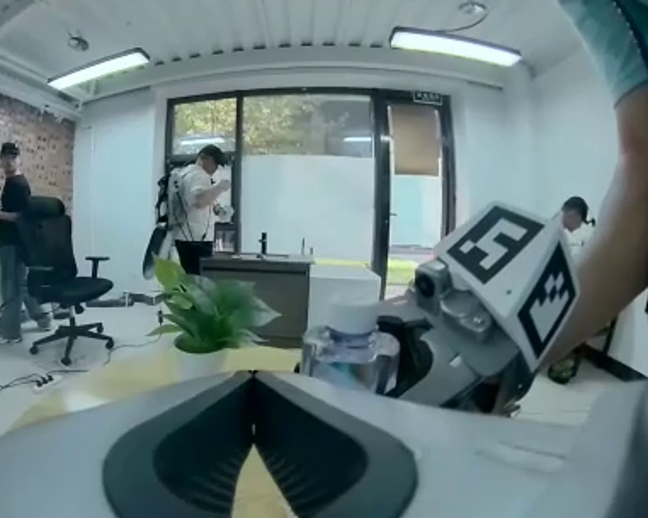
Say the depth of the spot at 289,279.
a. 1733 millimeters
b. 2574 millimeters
a. 1733 millimeters
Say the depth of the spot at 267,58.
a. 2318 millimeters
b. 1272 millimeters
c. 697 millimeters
a. 2318 millimeters
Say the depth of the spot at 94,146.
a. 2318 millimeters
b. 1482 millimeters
a. 2318 millimeters
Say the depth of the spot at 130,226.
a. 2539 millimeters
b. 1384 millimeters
a. 2539 millimeters
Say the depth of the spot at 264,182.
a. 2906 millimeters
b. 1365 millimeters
a. 2906 millimeters
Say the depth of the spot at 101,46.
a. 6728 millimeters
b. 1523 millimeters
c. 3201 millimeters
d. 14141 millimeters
b. 1523 millimeters
